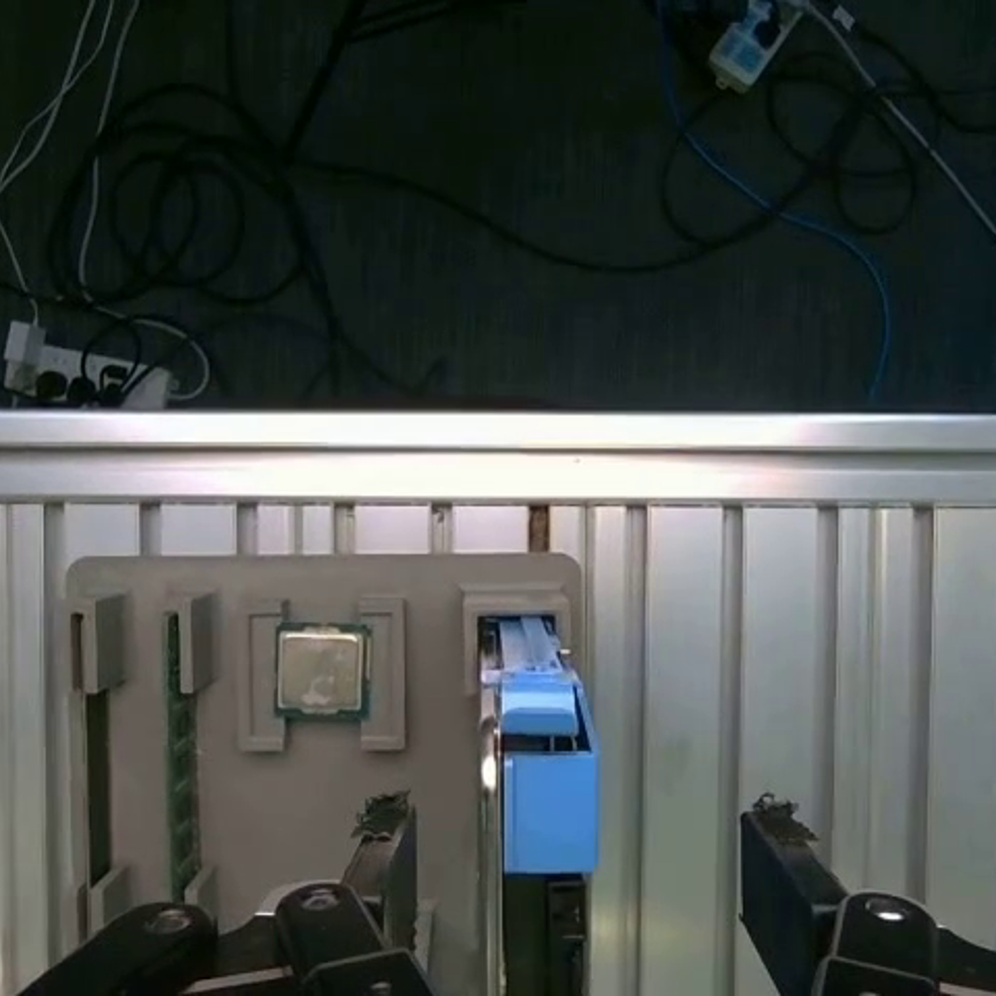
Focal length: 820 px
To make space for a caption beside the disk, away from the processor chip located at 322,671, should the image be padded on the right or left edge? Right
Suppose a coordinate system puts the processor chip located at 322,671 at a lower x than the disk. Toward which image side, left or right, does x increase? Right
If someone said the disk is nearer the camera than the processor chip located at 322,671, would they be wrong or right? Right
